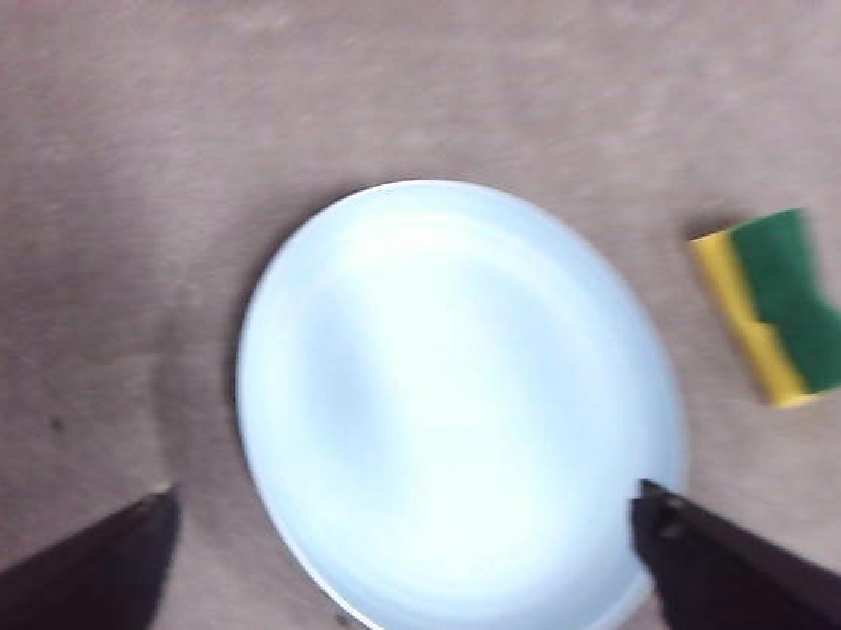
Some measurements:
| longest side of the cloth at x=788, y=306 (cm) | 9.8 |
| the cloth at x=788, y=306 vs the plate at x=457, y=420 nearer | plate |
